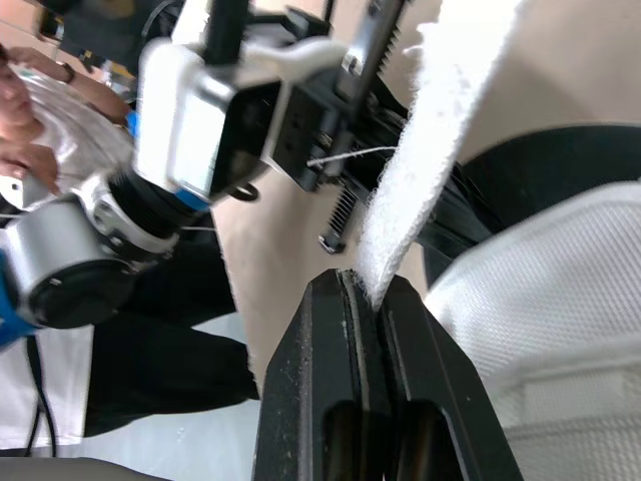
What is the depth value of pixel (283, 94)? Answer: 14.5 cm
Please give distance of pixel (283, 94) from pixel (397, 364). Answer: 11.3 cm
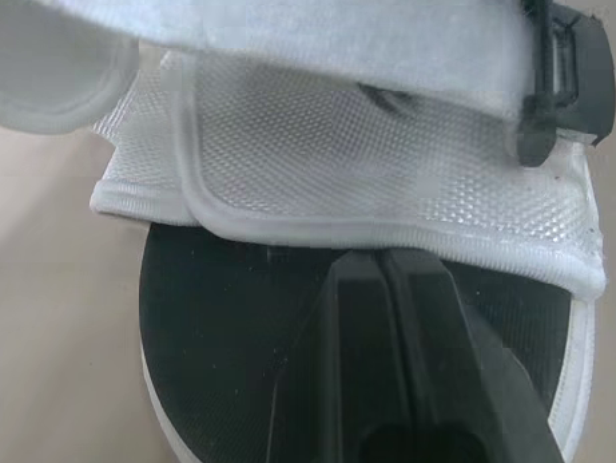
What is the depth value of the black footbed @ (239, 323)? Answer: 10.3 cm
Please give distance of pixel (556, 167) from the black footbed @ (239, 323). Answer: 6.9 cm
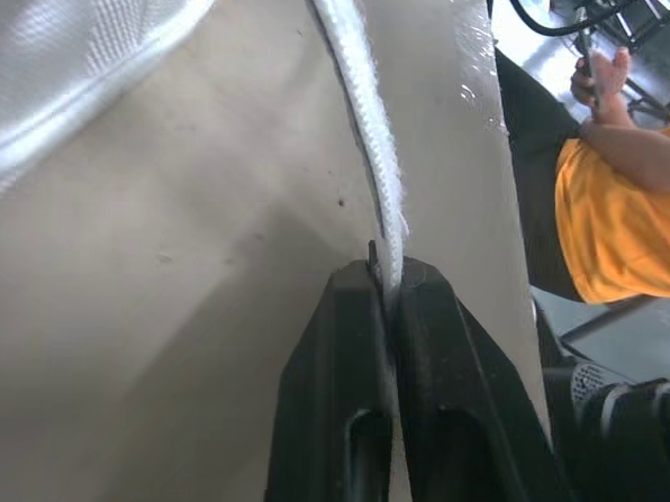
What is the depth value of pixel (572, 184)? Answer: 78.9 cm
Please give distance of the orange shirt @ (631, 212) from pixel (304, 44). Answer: 78.2 cm
